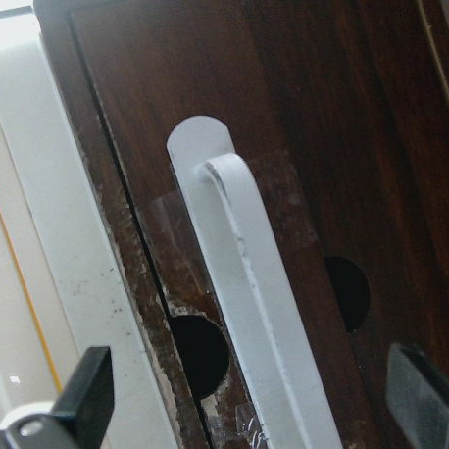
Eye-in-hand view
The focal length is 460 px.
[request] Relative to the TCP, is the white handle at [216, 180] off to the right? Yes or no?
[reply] No.
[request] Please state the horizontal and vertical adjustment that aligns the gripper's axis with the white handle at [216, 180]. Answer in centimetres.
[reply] Left: 1.2 centimetres and up: 5.4 centimetres.
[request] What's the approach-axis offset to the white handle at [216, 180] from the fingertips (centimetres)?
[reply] 2.9 centimetres.
